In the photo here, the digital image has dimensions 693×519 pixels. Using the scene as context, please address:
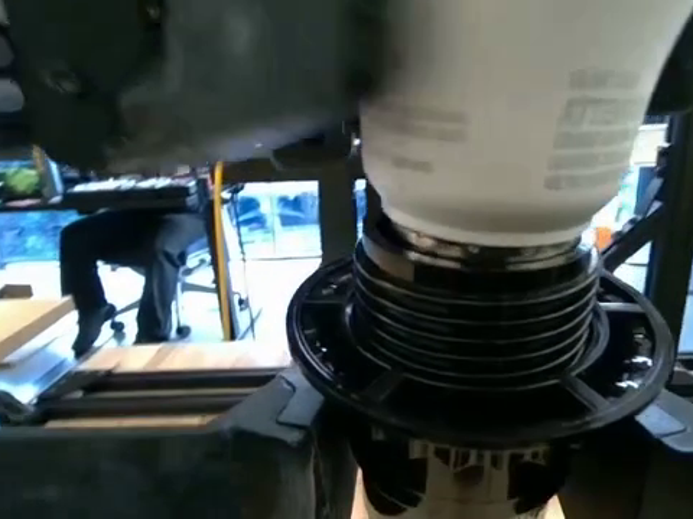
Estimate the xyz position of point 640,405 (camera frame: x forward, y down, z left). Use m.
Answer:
(0.058, 0.020, -0.039)

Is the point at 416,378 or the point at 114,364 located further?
the point at 114,364

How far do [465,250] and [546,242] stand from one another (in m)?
0.011

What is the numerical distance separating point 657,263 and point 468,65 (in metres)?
0.538

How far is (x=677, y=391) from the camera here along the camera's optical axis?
533 mm

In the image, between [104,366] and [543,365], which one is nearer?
[543,365]

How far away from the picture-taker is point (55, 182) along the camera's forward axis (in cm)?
197.6

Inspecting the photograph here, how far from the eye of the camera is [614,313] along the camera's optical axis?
3.04 inches

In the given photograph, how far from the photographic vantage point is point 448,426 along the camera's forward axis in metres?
0.061

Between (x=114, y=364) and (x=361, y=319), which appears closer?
(x=361, y=319)

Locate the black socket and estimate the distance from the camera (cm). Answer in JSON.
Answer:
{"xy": [478, 378], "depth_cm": 6.4}

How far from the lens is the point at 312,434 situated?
2.47 inches

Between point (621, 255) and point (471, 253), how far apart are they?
0.514 m

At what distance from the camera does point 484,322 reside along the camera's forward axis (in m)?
0.063

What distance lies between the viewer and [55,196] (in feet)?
6.496

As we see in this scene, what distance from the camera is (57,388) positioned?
63.3cm

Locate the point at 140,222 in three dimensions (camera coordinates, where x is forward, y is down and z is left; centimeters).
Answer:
(219.2, -16.4, 91.0)

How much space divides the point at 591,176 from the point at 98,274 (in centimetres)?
251.9
